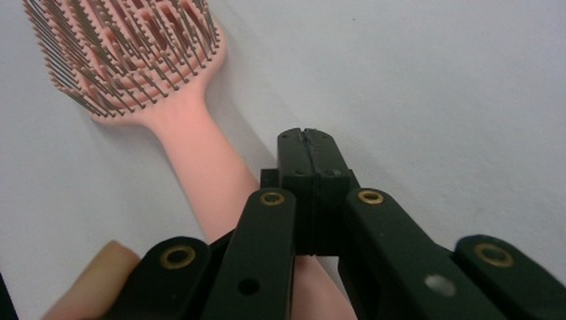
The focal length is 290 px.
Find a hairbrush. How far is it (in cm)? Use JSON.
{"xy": [134, 51], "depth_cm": 11.3}
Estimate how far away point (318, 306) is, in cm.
8.7
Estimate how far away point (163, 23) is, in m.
0.11
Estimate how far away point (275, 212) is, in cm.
7.0
